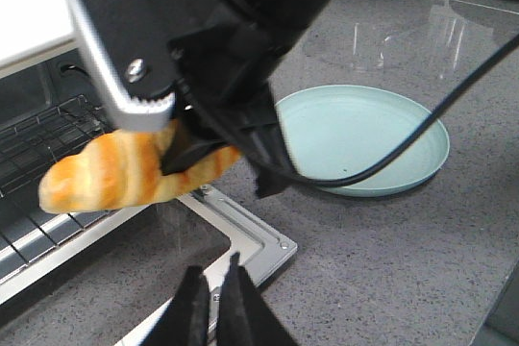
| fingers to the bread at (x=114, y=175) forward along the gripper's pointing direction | 17.7 cm |
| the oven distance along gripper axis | 23.8 cm |
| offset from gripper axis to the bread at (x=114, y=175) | 5.9 cm to the left, 3.7 cm down |
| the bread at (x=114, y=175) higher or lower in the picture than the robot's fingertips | higher |
